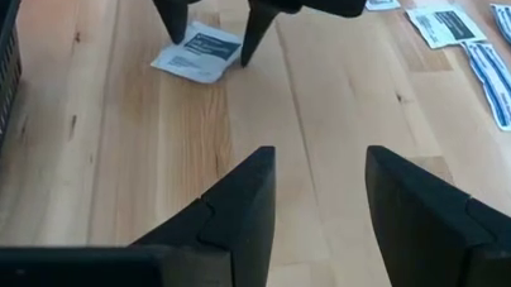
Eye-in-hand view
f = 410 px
<question>whats the distance gripper tips -> the thin white packet strip at 197,60
[centimetres] Leave out the unit.</question>
<answer>20.4</answer>
